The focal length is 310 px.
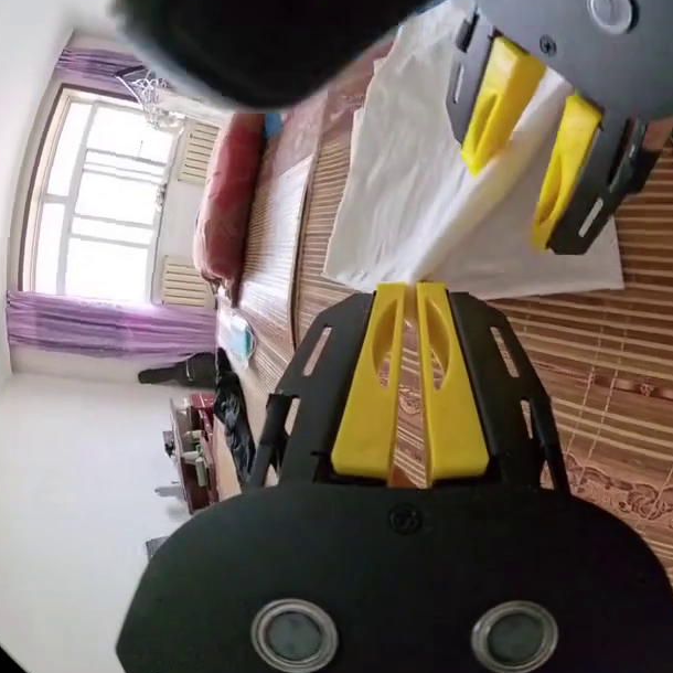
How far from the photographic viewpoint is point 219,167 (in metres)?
1.156

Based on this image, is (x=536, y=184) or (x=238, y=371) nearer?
(x=536, y=184)

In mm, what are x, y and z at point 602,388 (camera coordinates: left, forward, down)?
(-262, 238, 66)

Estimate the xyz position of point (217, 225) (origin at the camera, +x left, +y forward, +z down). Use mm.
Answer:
(513, 1220, -439)

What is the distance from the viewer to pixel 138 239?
4050mm

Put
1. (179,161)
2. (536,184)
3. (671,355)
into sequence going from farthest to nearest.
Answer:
(179,161)
(536,184)
(671,355)

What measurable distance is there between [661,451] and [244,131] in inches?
58.06

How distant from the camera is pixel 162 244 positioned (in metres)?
4.109

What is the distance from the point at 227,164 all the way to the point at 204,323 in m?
3.682

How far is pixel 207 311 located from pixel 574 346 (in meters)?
4.791

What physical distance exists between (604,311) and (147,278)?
16.696 ft

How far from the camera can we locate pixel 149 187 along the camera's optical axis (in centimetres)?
386.1

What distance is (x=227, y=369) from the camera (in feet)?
5.035

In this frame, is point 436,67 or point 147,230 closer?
point 436,67

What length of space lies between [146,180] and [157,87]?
1.907 m

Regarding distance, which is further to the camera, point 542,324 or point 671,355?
point 542,324

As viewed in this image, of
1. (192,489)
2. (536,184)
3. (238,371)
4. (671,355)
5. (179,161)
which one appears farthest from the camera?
(179,161)

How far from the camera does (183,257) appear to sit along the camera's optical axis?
4.271m

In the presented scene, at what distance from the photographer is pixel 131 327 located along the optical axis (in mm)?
3989

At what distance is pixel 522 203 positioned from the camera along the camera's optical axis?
0.916ft

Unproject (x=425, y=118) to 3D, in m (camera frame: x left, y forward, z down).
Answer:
(-0.122, 0.377, -0.326)

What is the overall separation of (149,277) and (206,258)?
3.674 m

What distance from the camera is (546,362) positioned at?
29.1 cm
